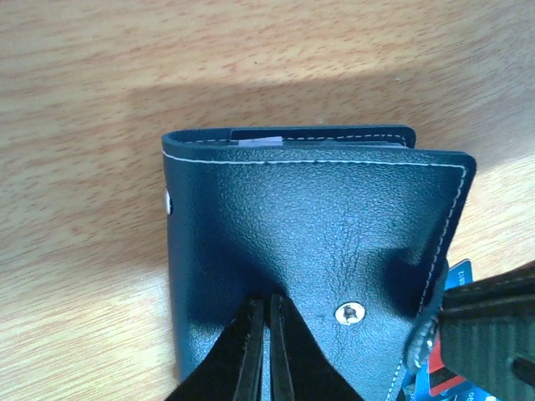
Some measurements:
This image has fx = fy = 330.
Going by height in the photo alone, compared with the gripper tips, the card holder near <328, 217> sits higher.
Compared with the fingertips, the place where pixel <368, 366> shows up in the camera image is lower.
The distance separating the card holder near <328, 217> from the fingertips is 1.4 in.
